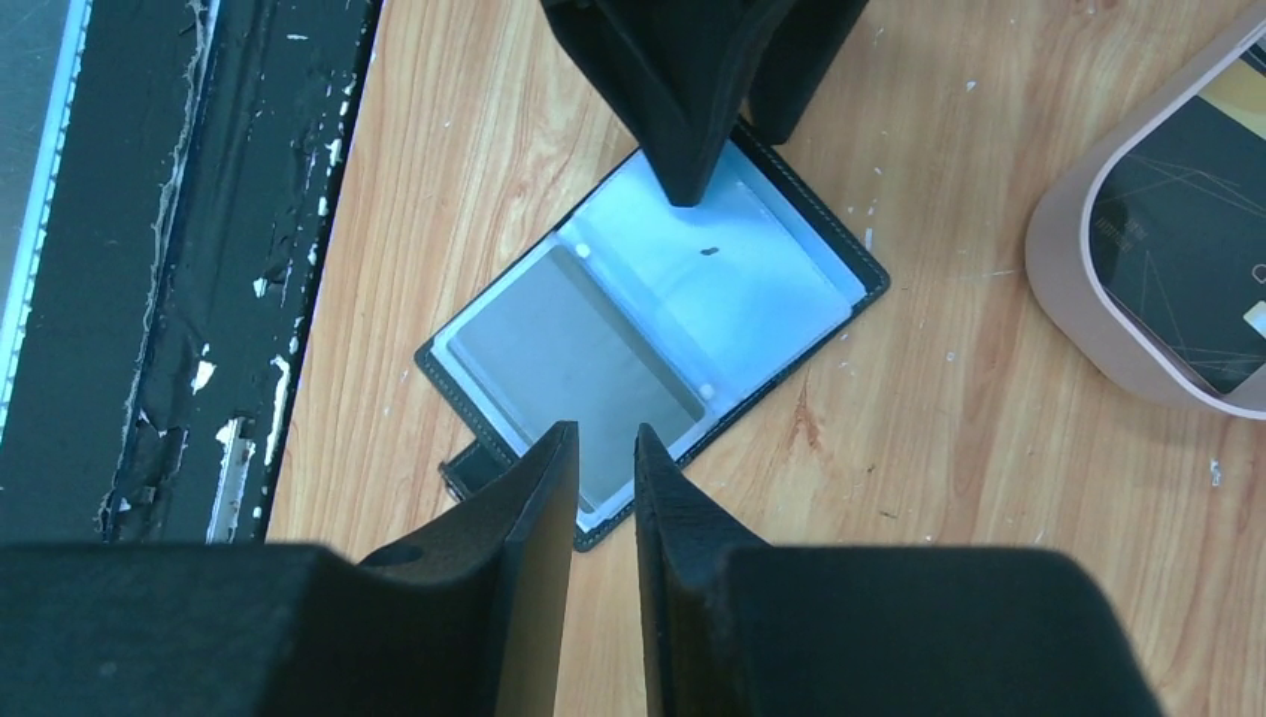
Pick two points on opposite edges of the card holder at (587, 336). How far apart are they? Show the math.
Real size ≈ 17.8 cm
Edges: (453, 489), (802, 184)
Size in pixels = √((802 − 453)² + (489 − 184)²) = 463 px
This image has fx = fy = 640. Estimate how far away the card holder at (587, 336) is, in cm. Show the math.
Depth = focal length × real size ÷ size in pixels = 640 × 17.8 ÷ 463 = 24.6 cm
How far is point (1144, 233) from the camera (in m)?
0.222
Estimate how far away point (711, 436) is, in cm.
24.4
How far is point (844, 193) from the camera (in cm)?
24.7
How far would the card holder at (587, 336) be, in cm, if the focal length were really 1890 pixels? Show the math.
Depth = focal length × real size ÷ size in pixels = 1890 × 17.8 ÷ 463 = 72.7 cm
